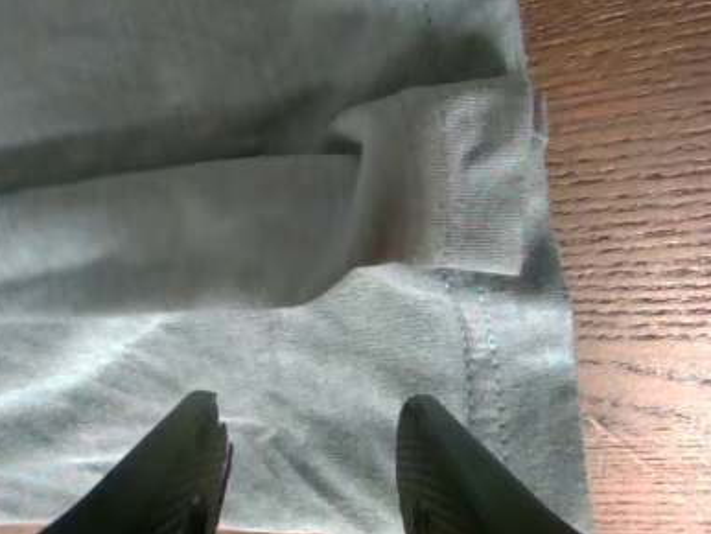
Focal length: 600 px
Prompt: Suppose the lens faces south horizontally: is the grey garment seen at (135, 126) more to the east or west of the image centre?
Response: East

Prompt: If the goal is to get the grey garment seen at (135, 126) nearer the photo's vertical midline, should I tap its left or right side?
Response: Left

